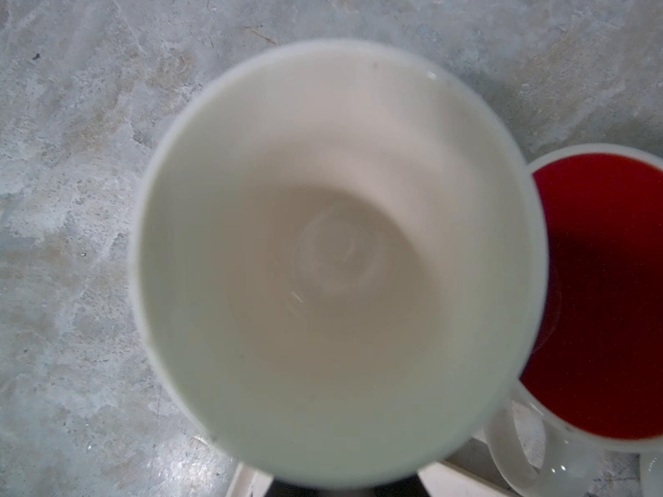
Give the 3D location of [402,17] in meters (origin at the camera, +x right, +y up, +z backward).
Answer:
(0.049, 0.149, -0.188)

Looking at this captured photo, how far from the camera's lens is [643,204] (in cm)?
9.2

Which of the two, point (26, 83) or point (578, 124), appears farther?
point (26, 83)

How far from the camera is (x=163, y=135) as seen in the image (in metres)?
0.18

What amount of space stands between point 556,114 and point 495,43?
0.06 m

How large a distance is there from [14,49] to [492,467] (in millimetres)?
385

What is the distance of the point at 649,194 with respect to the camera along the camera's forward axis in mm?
89

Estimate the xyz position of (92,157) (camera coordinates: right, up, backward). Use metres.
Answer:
(-0.152, 0.055, -0.185)

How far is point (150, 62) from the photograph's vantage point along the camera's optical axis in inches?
7.58

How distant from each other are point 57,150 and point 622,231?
305 millimetres

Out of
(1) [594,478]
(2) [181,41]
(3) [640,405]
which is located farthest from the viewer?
(2) [181,41]

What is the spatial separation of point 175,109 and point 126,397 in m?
0.17

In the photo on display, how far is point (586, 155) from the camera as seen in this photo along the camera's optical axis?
0.09 meters

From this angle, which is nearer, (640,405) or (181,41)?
(640,405)

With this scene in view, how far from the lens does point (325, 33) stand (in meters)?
0.19

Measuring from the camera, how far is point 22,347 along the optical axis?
0.559ft

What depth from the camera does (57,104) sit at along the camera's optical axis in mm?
191

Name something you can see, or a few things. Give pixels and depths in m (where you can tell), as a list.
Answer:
- grey marble tabletop (42, 214): 0.181 m
- red-lined mug (624, 300)
